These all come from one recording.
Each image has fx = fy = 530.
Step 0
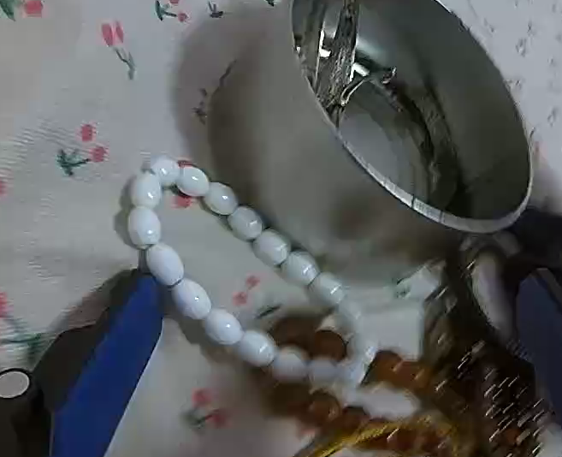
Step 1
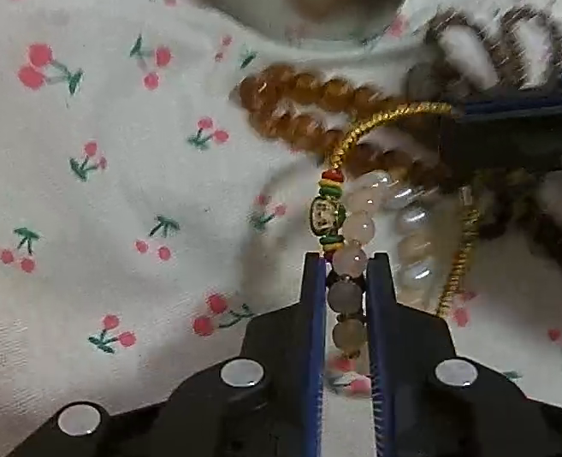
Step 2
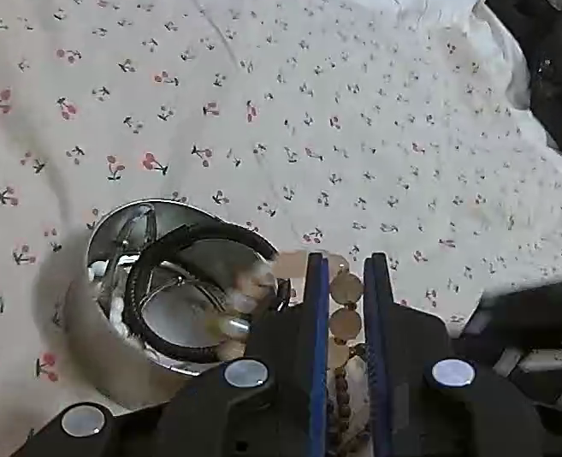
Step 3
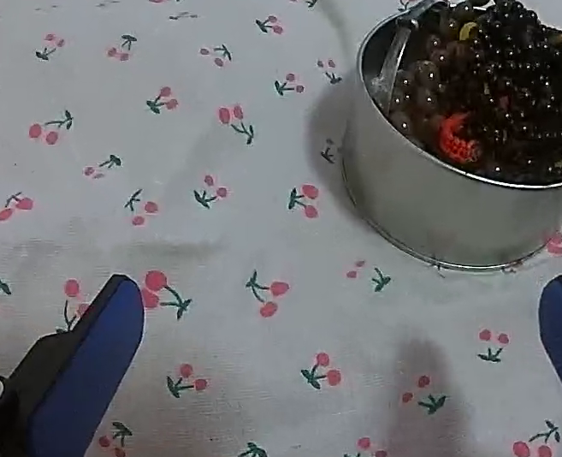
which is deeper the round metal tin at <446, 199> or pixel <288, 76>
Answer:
pixel <288, 76>
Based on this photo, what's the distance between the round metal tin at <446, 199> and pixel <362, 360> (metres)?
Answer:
around 0.056 meters
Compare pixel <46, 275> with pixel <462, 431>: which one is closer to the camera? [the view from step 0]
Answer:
pixel <46, 275>
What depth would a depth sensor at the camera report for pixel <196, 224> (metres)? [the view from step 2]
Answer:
around 0.274 meters
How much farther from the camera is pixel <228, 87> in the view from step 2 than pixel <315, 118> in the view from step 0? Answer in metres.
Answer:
0.263 meters
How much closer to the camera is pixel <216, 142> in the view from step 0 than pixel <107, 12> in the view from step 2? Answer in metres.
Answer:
0.209 meters
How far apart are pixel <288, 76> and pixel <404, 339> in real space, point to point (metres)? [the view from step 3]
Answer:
around 0.117 meters
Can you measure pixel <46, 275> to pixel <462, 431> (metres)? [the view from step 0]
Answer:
around 0.136 meters
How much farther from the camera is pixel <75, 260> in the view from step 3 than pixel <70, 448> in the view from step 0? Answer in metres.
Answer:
0.081 meters
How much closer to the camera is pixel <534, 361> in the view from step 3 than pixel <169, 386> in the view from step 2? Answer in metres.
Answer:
0.062 meters
